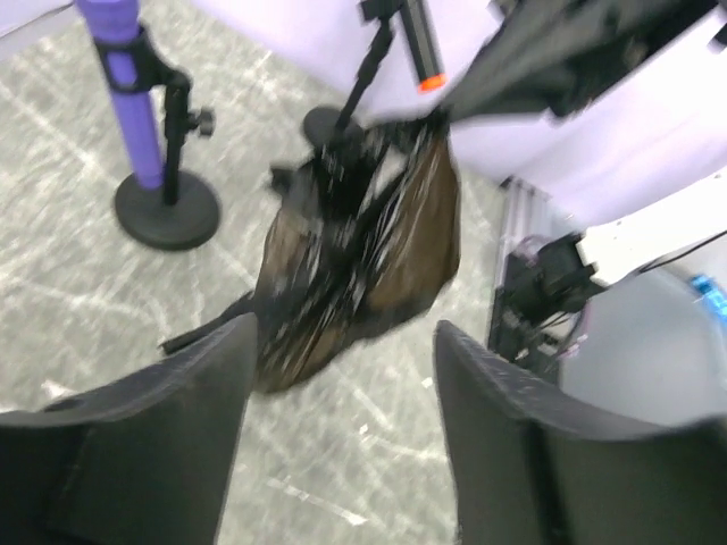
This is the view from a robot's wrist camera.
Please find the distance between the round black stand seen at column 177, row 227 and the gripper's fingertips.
40.8 cm from the fingertips.
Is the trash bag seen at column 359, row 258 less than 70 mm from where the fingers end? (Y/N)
Y
